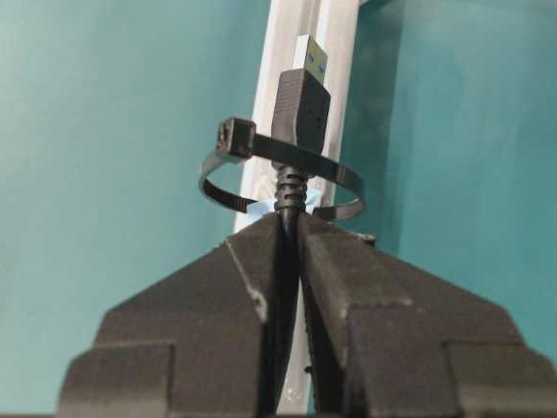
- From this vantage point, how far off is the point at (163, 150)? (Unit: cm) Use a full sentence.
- The point at (163, 150) has a depth from the camera of 22.3 centimeters.
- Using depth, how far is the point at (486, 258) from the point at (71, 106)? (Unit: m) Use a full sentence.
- In the real scene, the point at (486, 258) and the point at (71, 106) are separated by 0.157 meters, point to point.
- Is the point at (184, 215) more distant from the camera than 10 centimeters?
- yes
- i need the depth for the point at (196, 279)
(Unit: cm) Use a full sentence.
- Looking through the camera, the point at (196, 279) is about 9.3 centimeters away.
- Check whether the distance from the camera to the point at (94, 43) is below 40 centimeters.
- yes
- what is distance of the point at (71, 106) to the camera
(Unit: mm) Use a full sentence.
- The camera sees the point at (71, 106) at a depth of 224 millimeters.
